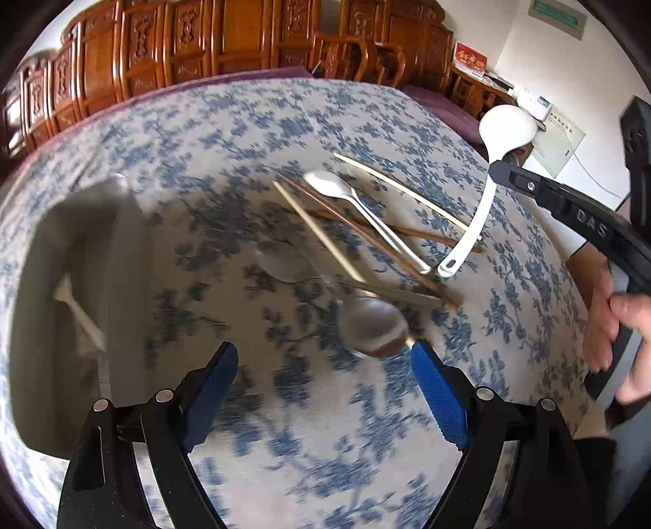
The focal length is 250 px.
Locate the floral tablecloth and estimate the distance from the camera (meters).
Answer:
[252,134], 0.281 meters

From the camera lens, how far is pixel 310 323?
6.58 inches

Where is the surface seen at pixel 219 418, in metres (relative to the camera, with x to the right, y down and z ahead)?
(-0.064, 0.086, 0.125)

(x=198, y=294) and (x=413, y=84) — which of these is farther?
(x=413, y=84)

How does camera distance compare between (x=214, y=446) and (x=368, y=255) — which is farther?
(x=368, y=255)

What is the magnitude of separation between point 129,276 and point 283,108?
0.353 meters

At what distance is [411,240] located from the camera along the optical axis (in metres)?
0.222

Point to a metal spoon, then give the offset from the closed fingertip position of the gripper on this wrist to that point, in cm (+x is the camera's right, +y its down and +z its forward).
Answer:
(372,328), offset (3.2, -0.1, 3.1)

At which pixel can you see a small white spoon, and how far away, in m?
(350, 200), 0.218 m

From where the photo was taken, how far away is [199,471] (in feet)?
0.338

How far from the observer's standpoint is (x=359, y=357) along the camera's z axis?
159 millimetres

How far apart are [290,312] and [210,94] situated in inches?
19.11

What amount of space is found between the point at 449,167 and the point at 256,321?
339mm

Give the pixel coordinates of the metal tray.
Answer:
(81, 252)

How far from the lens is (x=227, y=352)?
0.102 m

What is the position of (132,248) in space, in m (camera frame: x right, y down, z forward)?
(-0.138, -0.020, 0.139)

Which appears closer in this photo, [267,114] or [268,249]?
[268,249]

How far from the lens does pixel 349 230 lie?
216 mm

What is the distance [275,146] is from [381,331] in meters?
0.244

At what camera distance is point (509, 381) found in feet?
0.530

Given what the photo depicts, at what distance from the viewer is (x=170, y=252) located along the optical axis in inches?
6.96
